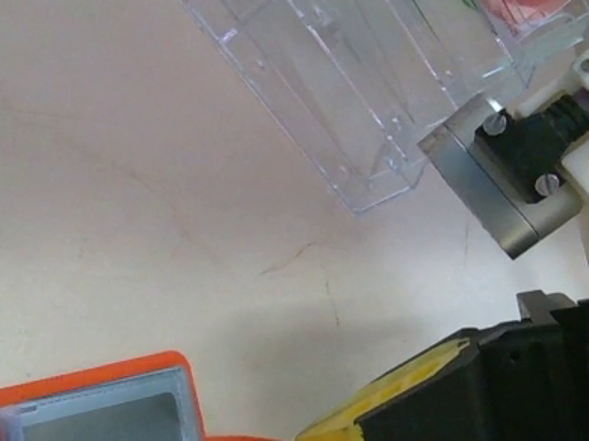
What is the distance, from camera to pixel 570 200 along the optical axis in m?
0.150

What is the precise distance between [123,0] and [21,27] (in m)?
0.043

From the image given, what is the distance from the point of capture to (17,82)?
17.6cm

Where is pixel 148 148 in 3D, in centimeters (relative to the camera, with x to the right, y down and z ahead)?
(-5.0, -2.4, 20.4)

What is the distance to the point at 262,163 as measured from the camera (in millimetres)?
243

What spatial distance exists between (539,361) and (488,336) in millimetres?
17

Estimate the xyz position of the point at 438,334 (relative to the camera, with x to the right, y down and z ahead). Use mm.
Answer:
(73, 58, 303)

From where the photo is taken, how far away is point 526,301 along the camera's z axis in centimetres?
19.1

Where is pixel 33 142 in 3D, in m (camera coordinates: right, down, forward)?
(-0.078, -0.023, 0.174)

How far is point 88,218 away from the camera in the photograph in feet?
0.592

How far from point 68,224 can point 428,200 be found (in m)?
0.209

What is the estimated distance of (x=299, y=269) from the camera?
0.242 m

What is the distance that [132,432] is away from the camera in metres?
0.160

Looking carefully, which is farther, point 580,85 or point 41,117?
point 41,117

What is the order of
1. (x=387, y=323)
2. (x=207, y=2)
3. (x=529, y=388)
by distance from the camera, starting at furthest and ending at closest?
(x=387, y=323) > (x=207, y=2) > (x=529, y=388)

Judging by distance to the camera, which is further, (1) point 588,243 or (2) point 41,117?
(2) point 41,117

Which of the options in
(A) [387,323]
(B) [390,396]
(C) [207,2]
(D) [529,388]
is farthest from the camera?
(A) [387,323]

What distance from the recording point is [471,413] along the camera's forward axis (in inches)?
5.83

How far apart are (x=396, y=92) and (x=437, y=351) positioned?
0.183 metres

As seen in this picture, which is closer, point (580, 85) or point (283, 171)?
point (580, 85)

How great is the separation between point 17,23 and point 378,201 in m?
0.177

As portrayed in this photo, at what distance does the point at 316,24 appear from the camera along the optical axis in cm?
28.5

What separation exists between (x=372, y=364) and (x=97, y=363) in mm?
130
